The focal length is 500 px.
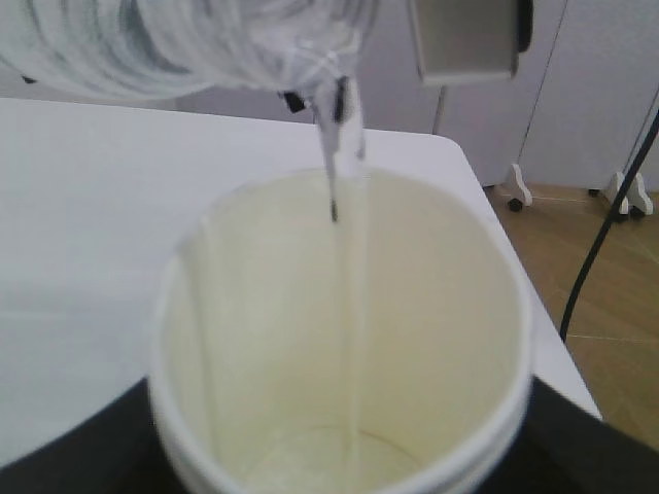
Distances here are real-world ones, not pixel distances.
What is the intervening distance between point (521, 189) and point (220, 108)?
3.320 ft

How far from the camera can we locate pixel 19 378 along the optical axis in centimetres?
21.6

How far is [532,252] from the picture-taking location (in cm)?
154.7

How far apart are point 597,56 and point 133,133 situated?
1534 millimetres

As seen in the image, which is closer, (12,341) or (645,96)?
(12,341)

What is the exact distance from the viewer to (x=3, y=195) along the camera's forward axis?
0.336 meters

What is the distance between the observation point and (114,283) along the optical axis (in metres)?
0.274

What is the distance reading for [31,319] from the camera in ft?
0.806

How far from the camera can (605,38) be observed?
1512mm

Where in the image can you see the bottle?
(186, 42)

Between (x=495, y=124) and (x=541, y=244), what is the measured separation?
406mm

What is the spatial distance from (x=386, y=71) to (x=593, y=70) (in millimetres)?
651

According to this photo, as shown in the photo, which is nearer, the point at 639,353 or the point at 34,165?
the point at 34,165

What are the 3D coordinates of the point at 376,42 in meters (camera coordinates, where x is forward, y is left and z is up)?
(1.418, -0.130, 0.523)

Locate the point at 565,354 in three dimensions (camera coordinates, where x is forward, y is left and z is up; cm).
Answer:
(25.0, -11.6, -6.1)

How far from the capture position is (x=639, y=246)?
5.304ft

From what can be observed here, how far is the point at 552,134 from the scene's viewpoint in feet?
5.492

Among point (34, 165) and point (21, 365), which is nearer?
point (21, 365)

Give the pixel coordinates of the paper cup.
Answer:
(340, 351)
